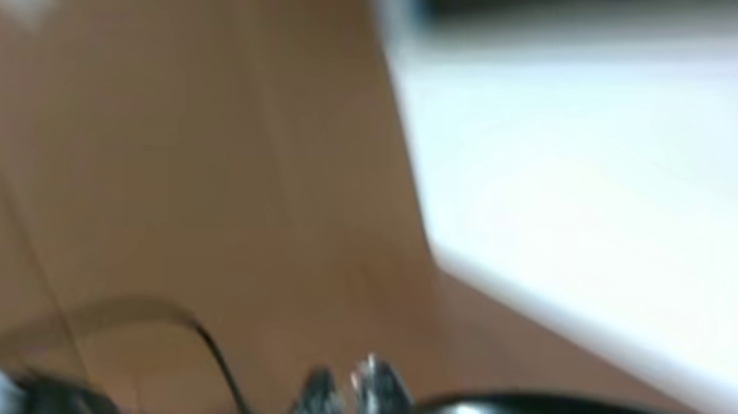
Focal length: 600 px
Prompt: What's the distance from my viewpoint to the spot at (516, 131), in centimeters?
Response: 77.6

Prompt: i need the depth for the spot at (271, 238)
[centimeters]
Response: 94.4

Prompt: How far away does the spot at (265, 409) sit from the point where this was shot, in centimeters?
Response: 75.9

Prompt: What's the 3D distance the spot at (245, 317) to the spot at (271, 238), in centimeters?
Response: 13.8

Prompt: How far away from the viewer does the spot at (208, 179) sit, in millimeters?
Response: 880

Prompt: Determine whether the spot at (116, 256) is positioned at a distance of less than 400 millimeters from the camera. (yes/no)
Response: No

